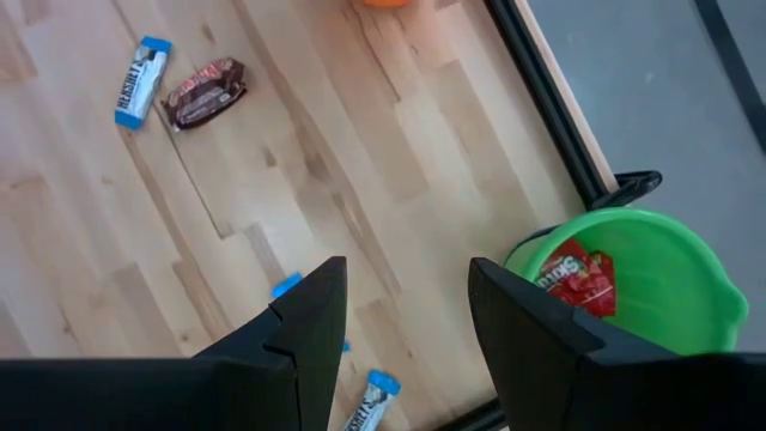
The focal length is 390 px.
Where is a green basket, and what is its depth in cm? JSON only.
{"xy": [682, 304], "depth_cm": 31.2}
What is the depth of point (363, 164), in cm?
40.6
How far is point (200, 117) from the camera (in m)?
0.388
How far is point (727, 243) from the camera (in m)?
1.278
